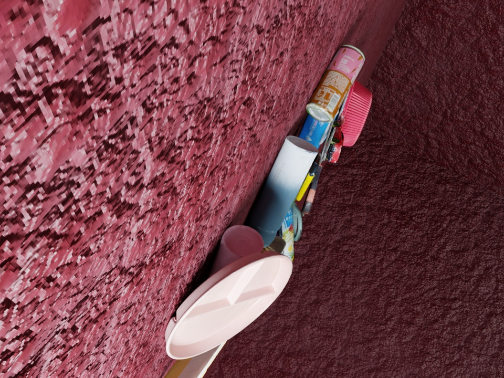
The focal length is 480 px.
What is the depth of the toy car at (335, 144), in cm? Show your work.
Edges: (338, 120), (329, 162)
Real size across the line of sight ≈ 8.8 cm
Size in the image = √((338 − 329)² + (162 − 120)²) = 43 px
Depth = focal length × real size ÷ size in the image = 480 × 8.8 ÷ 43 = 98.2 cm
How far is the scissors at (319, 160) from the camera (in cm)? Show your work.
Edges: (335, 129), (300, 209)
Real size across the line of sight ≈ 17.4 cm
Size in the image = √((335 − 300)² + (209 − 129)²) = 87 px
Depth = focal length × real size ÷ size in the image = 480 × 17.4 ÷ 87 = 96.0 cm
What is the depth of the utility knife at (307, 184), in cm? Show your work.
Edges: (317, 162), (297, 201)
Real size across the line of sight ≈ 8.5 cm
Size in the image = √((317 − 297)² + (201 − 162)²) = 44 px
Depth = focal length × real size ÷ size in the image = 480 × 8.5 ÷ 44 = 92.7 cm
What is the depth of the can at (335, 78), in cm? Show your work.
Edges: (355, 46), (316, 120)
Real size across the line of sight ≈ 15.8 cm
Size in the image = √((355 − 316)² + (120 − 46)²) = 84 px
Depth = focal length × real size ÷ size in the image = 480 × 15.8 ÷ 84 = 90.3 cm
